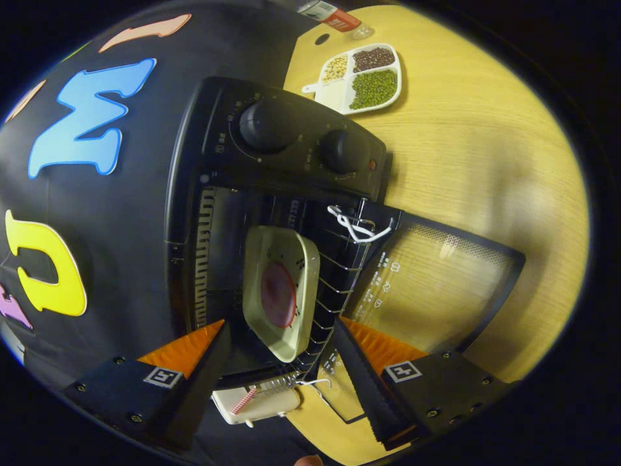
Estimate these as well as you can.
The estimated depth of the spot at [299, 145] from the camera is 0.127 m.
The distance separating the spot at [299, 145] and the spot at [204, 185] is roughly 0.068 m.
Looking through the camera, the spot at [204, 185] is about 0.099 m away.
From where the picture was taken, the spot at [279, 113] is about 0.100 m away.
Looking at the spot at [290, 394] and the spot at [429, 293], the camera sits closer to the spot at [429, 293].
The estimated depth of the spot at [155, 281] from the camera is 0.359 m.
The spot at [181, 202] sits 0.091 m from the camera.
